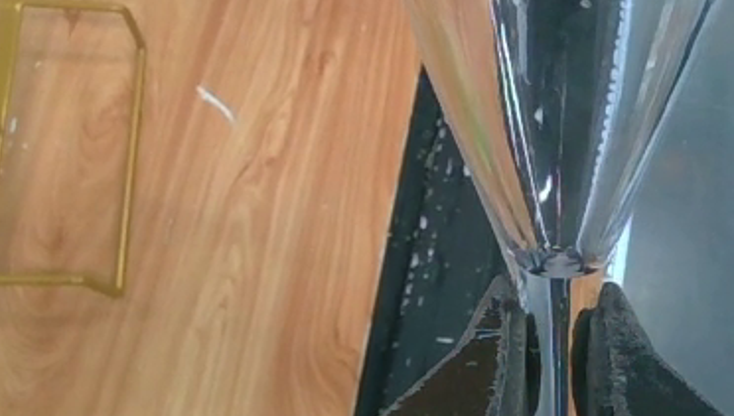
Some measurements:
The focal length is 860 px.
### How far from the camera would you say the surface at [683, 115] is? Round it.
54 cm, roughly.

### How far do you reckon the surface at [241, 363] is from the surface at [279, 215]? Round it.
Straight line: 9 cm.

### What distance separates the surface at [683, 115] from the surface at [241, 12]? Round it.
Approximately 29 cm.

